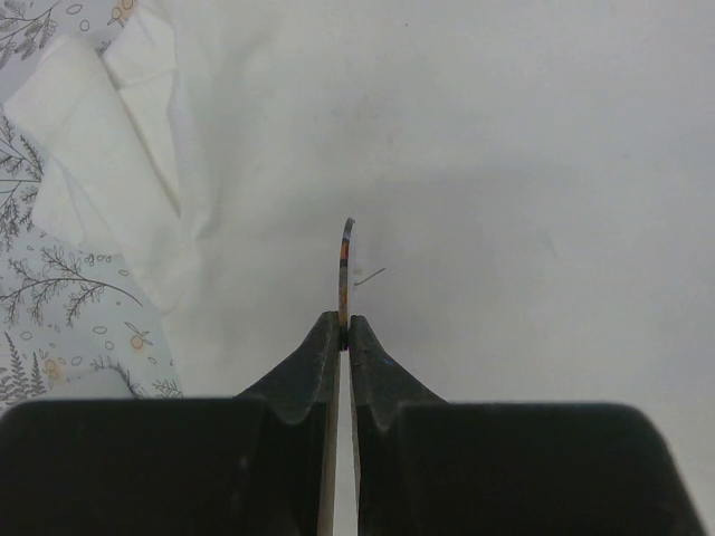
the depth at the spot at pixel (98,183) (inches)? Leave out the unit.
8.5
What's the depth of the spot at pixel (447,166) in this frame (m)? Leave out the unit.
0.186
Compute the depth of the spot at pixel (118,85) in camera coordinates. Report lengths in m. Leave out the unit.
0.222
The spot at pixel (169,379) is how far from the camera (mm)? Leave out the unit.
255
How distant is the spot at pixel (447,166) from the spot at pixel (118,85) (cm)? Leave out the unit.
17.1
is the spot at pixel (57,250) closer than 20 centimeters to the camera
No
